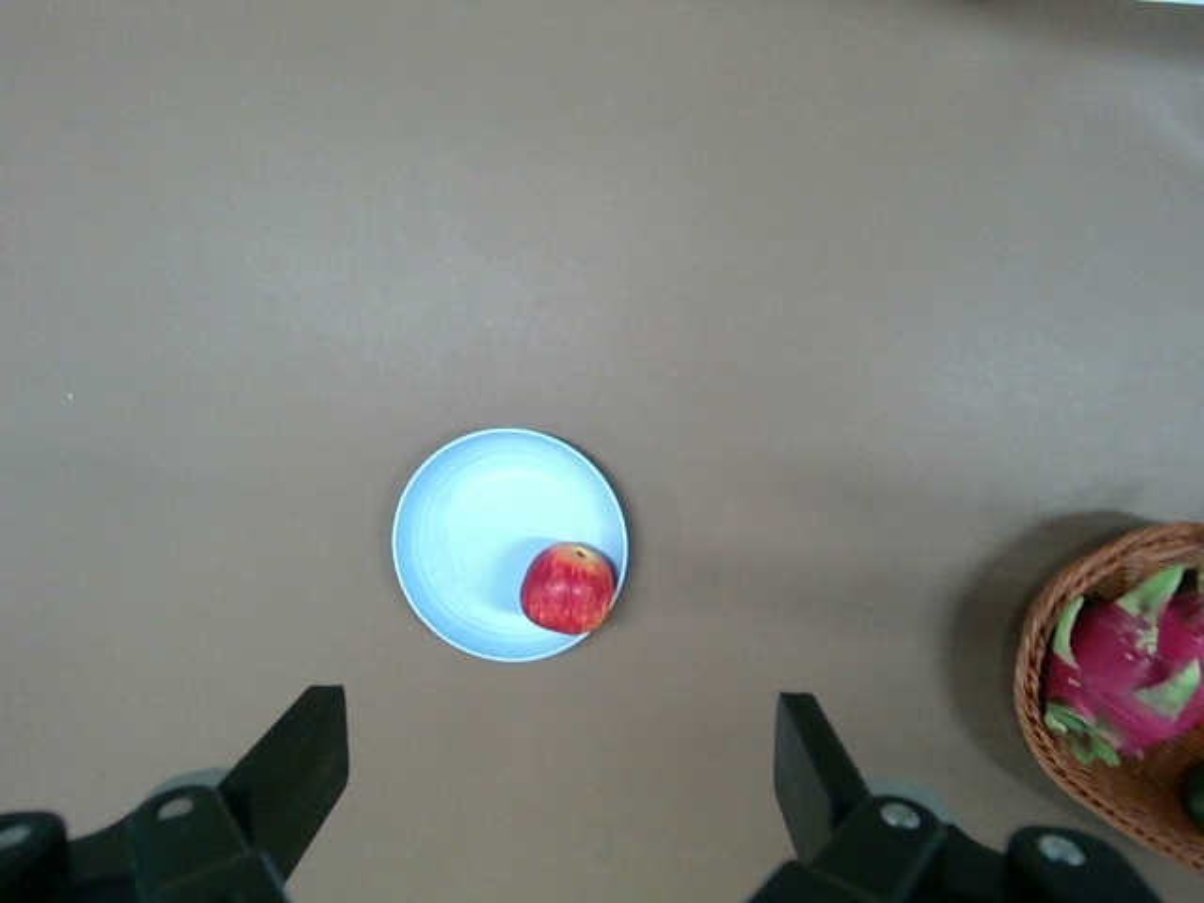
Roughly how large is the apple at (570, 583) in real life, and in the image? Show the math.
Physical size ≈ 7.2 cm
Opposite edges: (553, 629), (585, 544)
Size in the image = √((585 − 553)² + (629 − 544)²) = 91 px
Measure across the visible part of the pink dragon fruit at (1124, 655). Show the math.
Physical size ≈ 11.5 cm
Opposite edges: (1124, 597), (1124, 755)
Size in the image = 755 − 597 = 158 px
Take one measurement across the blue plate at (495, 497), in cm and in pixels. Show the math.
Physical size ≈ 20.0 cm
Opposite edges: (440, 637), (575, 449)
Size in the image = √((575 − 440)² + (637 − 449)²) = 231 px
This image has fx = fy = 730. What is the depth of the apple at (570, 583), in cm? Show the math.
Depth = focal length × physical size ÷ size in the image = 730 × 7.2 ÷ 91 = 57.8 cm
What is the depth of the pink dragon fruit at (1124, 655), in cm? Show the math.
Depth = focal length × physical size ÷ size in the image = 730 × 11.5 ÷ 158 = 53.1 cm
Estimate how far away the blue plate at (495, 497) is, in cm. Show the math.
Depth = focal length × physical size ÷ size in the image = 730 × 20.0 ÷ 231 = 63.2 cm
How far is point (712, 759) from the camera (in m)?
0.646
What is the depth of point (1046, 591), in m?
0.565
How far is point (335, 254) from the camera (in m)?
0.619
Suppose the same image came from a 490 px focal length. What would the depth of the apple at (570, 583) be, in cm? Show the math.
Depth = focal length × physical size ÷ size in the image = 490 × 7.2 ÷ 91 = 38.8 cm
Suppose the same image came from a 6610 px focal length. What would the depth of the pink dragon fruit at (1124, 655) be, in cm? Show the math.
Depth = focal length × physical size ÷ size in the image = 6610 × 11.5 ÷ 158 = 481.1 cm
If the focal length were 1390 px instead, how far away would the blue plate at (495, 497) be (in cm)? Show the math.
Depth = focal length × physical size ÷ size in the image = 1390 × 20.0 ÷ 231 = 120.3 cm
